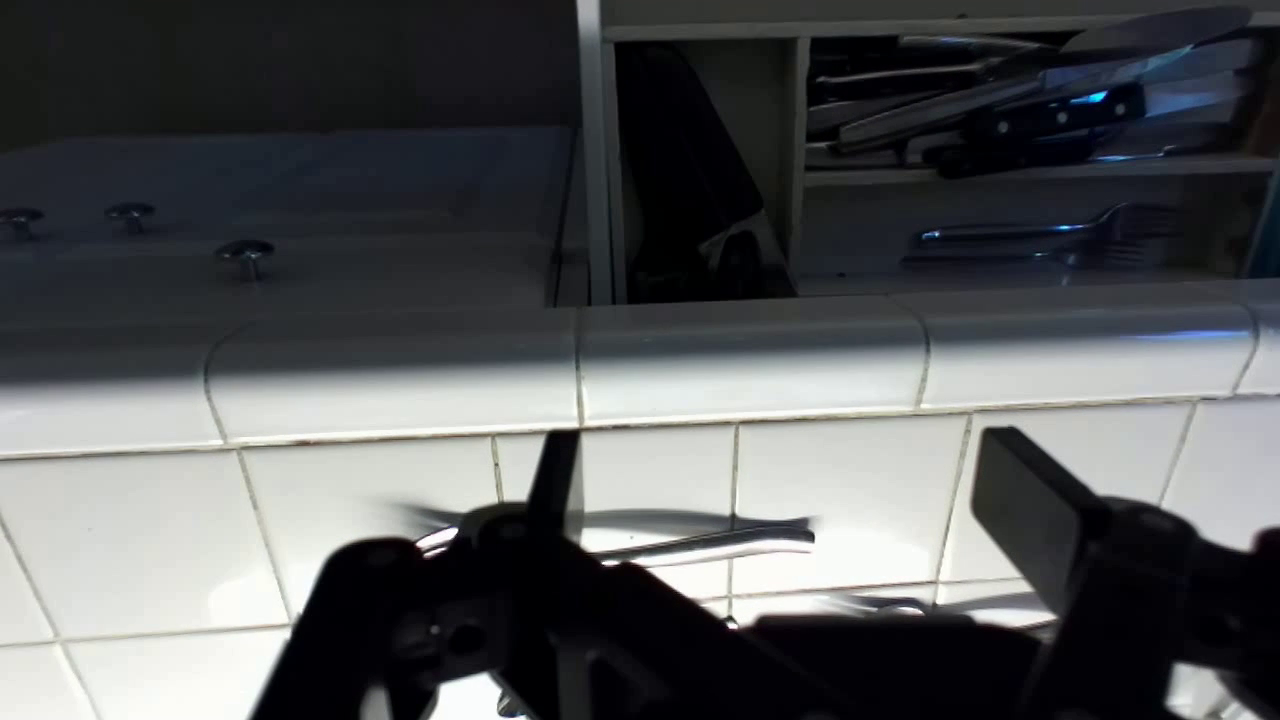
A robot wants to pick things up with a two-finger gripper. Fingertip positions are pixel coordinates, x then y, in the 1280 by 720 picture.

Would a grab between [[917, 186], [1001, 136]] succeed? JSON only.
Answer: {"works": false, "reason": "slips"}

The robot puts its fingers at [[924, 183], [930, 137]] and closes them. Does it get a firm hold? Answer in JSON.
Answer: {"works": false, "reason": "slips"}

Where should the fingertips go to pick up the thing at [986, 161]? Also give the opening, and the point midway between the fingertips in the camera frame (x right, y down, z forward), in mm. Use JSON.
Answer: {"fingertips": [[970, 189], [985, 133]], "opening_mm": 33, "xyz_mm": [198, -120, 436]}

